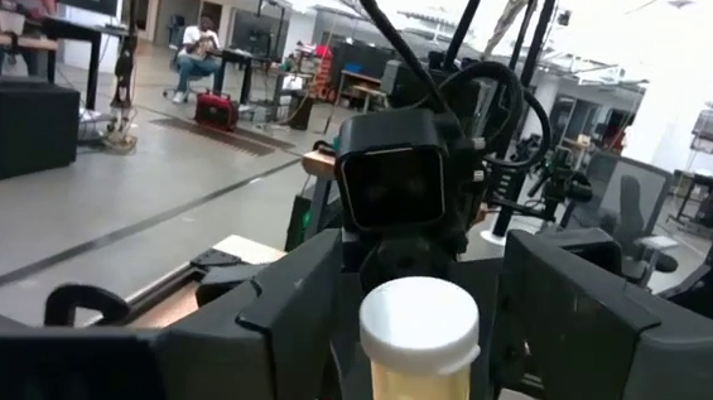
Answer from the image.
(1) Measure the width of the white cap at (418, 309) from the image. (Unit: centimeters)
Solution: About 2.5 centimeters
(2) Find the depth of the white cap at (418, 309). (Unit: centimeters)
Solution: About 9.1 centimeters
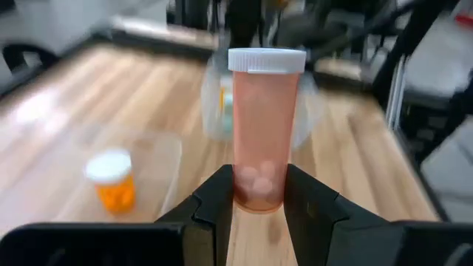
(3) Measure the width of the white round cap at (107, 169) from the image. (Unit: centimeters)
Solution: About 4.6 centimeters
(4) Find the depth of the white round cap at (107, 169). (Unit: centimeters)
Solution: About 25.3 centimeters
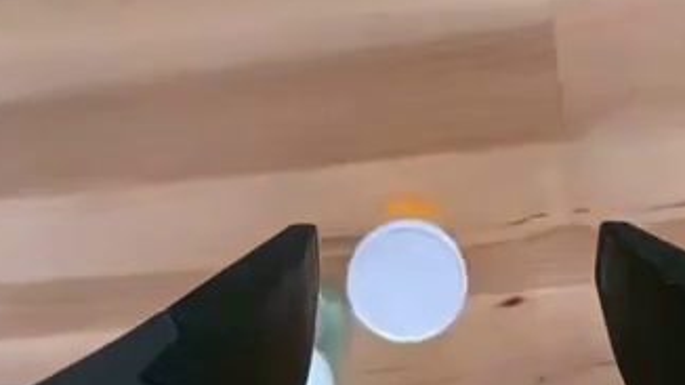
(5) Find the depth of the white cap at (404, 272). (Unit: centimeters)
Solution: About 14.8 centimeters
